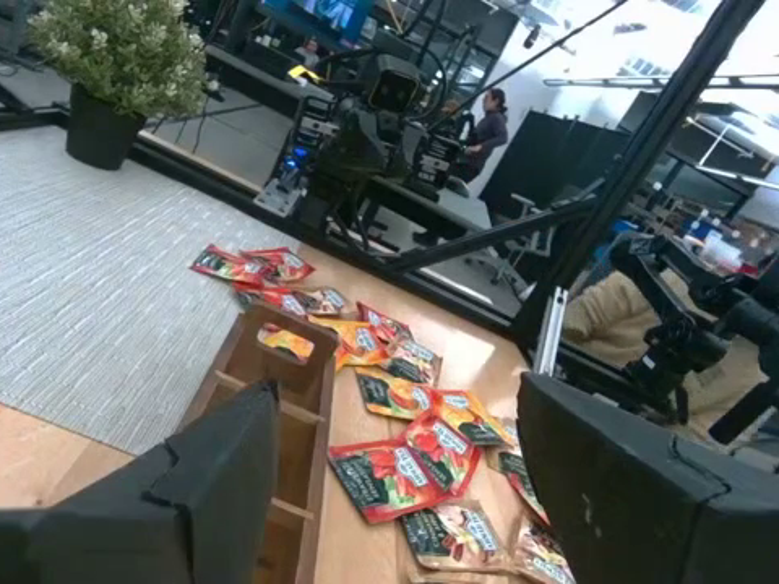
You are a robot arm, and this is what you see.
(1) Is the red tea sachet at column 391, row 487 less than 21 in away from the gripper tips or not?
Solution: yes
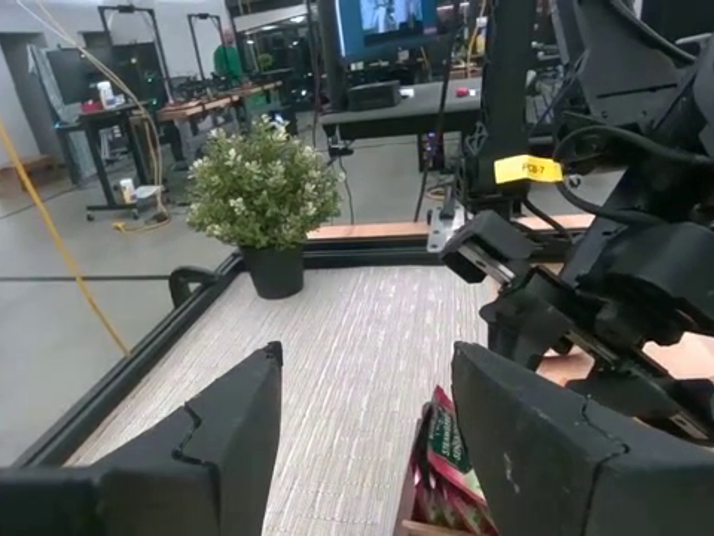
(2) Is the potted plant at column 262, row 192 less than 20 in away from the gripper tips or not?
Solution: yes
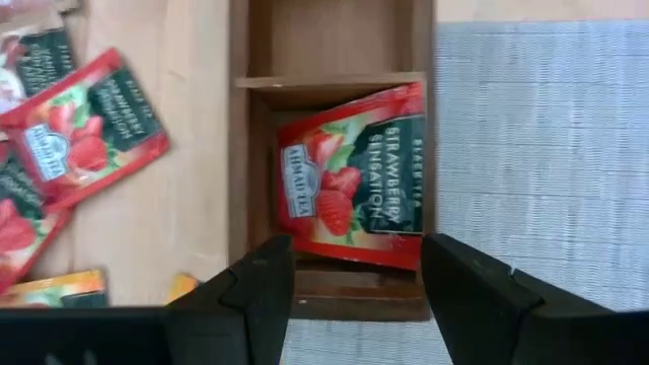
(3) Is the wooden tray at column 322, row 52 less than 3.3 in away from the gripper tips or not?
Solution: no
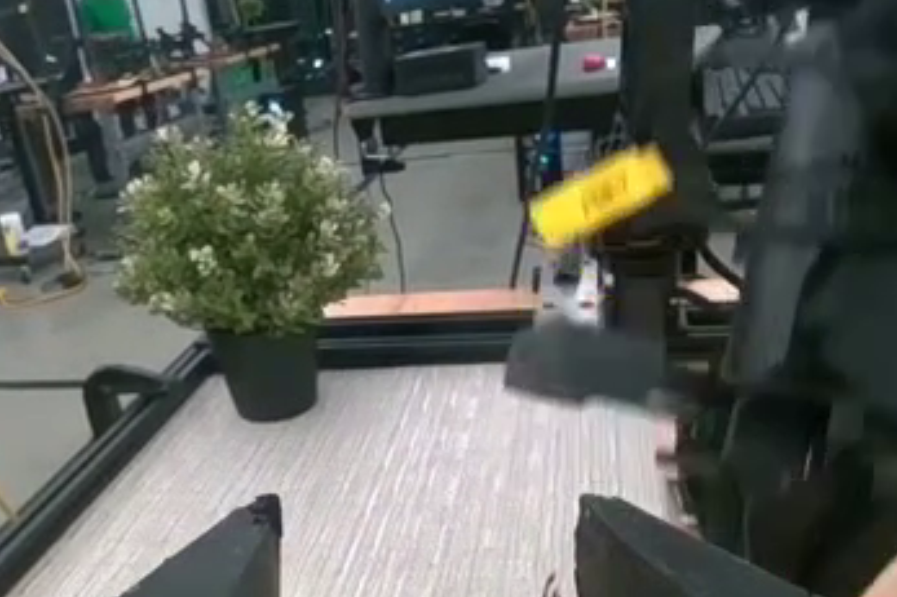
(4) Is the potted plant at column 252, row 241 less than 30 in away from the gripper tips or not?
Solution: yes
